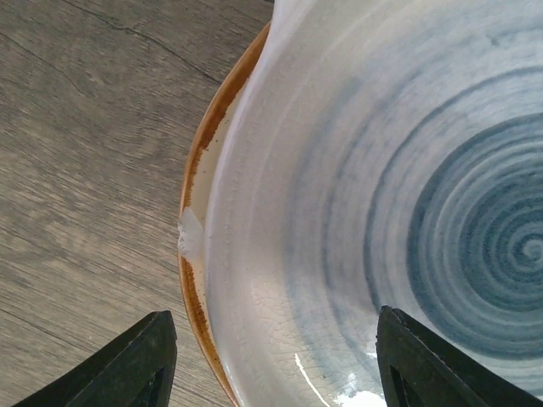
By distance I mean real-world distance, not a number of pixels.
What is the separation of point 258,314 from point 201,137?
0.055 meters

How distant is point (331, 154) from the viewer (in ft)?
0.317

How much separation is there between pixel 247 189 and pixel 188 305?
0.135 ft

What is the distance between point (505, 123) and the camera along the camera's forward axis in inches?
3.66

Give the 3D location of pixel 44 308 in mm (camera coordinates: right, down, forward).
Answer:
(-91, 42, 134)

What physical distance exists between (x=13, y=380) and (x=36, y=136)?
101 millimetres

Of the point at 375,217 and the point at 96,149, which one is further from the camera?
the point at 96,149

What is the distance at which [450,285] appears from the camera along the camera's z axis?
10.0 cm

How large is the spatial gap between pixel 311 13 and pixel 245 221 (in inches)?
2.18

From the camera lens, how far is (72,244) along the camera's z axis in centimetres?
13.0

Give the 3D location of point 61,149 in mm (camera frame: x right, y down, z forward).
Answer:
(-78, -20, 126)

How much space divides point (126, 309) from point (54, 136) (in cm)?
7.1

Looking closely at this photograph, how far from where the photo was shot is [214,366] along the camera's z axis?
10.3 centimetres

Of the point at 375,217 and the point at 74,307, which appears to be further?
the point at 74,307

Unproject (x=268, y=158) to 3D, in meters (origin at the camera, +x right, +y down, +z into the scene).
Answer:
(-0.001, -0.012, 0.094)

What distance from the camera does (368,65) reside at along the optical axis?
0.092m

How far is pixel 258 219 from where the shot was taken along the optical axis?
97 mm

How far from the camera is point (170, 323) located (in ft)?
0.303

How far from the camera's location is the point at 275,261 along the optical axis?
100 mm

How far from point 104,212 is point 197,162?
5.3cm

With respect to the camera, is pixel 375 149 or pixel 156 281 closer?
pixel 375 149
